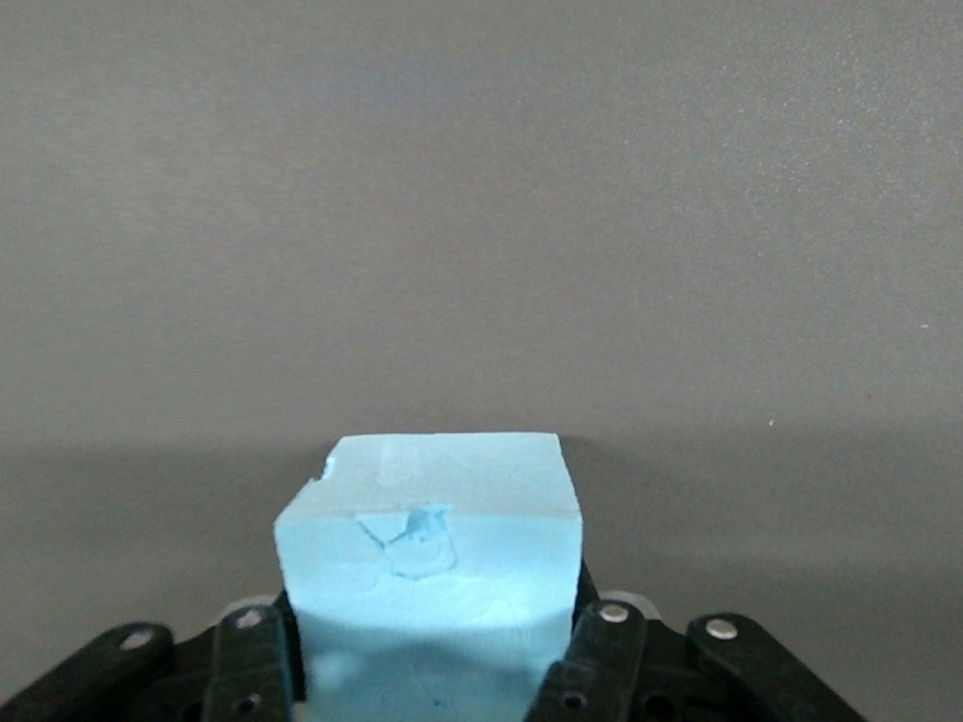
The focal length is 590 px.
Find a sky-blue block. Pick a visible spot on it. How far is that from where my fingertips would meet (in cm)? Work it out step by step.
Where the fingertips would meet: pixel (449, 587), depth ≈ 16.4 cm
Sky-blue block: pixel (429, 552), depth ≈ 11.7 cm
Ahead = object depth - fingertip depth = 11.7 - 16.4 = -4.7 cm
Right of the fingertips ≈ -0.1 cm
Down from the fingertips ≈ -2.5 cm
Total distance = sqrt(ahead^2 + right^2 + down^2) = sqrt((-4.7)^2 + (-0.1)^2 + (-2.5)^2) = 5.3 cm
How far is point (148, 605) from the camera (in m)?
0.199
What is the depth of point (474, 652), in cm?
12.2
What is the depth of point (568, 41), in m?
0.173
